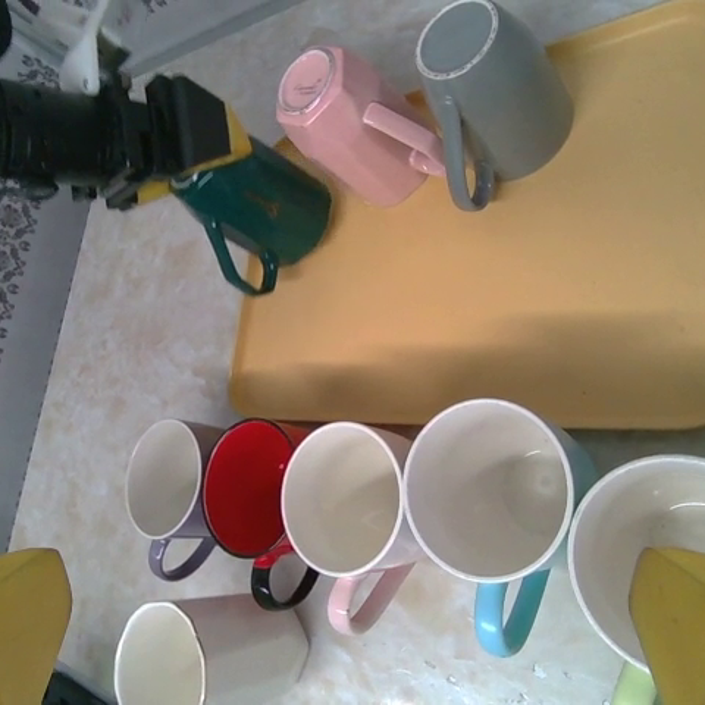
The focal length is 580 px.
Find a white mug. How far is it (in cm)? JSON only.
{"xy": [207, 649], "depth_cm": 33.3}
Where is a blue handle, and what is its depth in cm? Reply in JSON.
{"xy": [501, 638], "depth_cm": 25.7}
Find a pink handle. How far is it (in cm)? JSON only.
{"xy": [354, 624], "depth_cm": 31.1}
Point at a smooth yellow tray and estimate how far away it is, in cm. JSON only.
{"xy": [586, 300], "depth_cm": 35.7}
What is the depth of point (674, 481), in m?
0.262
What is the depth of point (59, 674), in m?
0.563
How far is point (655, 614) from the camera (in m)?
0.088
